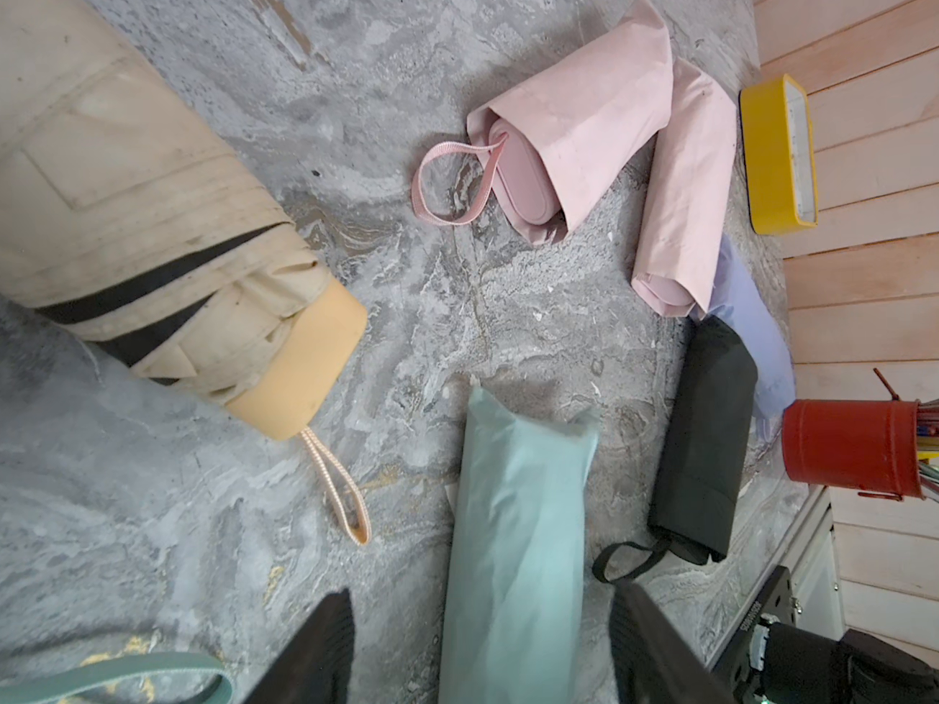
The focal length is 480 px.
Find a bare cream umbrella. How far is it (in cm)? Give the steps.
Location: (68, 154)
Edges: (27, 306), (171, 90)
Size in the image = √((171 - 27)² + (306 - 90)²) = 260 px
Actual size ≈ 6.0 cm
Depth = focal length · actual size / size in the image = 480 · 6.0 / 260 = 11.1 cm
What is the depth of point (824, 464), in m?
0.514
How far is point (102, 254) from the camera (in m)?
0.110
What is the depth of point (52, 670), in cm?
13.0
